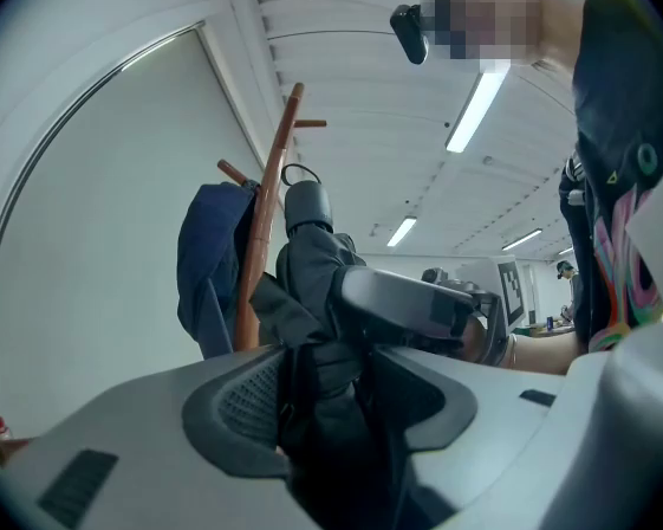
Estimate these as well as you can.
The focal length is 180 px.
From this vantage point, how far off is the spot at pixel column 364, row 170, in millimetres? 2195 millimetres.
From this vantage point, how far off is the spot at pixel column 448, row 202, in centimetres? 262.4 centimetres.
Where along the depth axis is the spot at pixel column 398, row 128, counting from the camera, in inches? 60.5 inches.
